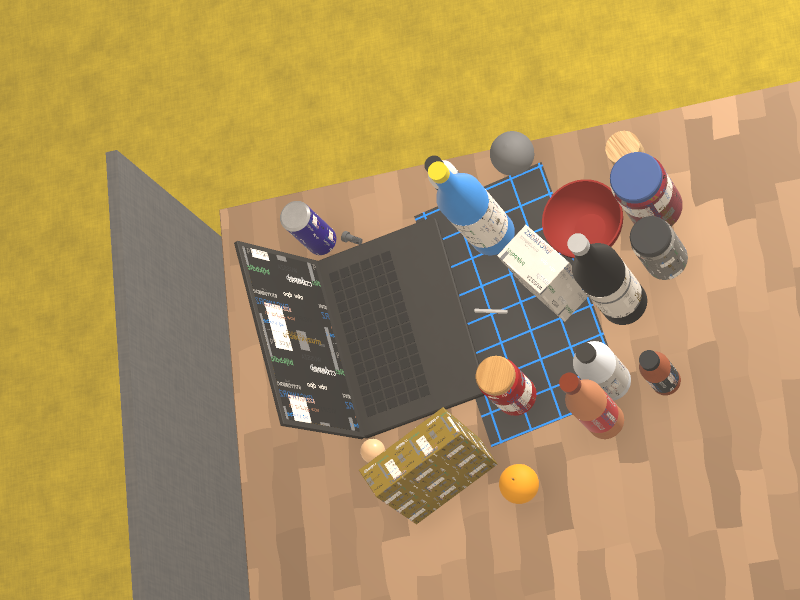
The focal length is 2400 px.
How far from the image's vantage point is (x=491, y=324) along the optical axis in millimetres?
3898

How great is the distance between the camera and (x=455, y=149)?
16.519 ft

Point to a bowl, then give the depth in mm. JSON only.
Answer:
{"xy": [582, 215], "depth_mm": 3899}

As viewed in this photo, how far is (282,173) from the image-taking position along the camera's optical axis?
5149 millimetres

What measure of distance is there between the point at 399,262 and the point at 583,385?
497mm

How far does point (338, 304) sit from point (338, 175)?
45.51 inches

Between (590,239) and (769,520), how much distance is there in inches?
21.71

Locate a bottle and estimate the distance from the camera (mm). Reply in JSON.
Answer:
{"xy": [602, 368], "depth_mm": 3675}

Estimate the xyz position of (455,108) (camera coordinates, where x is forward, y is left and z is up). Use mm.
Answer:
(5064, -117, 404)

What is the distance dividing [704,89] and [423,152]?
0.606m

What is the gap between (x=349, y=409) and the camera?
3898 mm

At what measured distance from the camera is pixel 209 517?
12.936 feet

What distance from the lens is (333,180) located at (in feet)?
16.749

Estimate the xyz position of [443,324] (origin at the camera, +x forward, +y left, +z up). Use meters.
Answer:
(3.912, -0.071, -0.040)

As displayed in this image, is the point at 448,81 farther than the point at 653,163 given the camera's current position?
Yes

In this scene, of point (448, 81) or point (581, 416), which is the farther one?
point (448, 81)

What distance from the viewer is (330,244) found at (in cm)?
401.2

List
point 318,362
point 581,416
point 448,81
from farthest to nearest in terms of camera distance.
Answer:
point 448,81
point 318,362
point 581,416

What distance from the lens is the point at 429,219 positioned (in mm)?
3976
